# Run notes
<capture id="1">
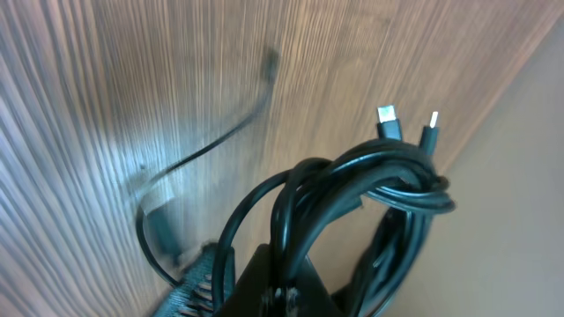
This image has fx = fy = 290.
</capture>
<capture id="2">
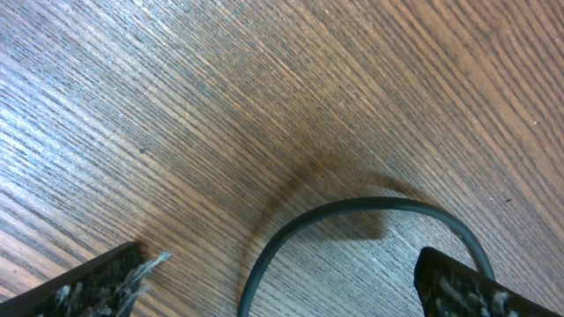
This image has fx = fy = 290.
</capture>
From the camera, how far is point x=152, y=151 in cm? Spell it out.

nine centimetres

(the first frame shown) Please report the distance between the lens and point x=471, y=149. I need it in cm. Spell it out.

forty-nine centimetres

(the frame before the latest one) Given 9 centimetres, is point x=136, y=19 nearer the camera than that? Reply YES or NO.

NO

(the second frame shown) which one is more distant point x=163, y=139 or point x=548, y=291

point x=548, y=291

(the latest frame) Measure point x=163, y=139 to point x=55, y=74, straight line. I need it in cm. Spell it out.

three centimetres

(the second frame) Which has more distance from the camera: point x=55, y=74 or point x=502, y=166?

point x=502, y=166

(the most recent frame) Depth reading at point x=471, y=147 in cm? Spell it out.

eleven centimetres

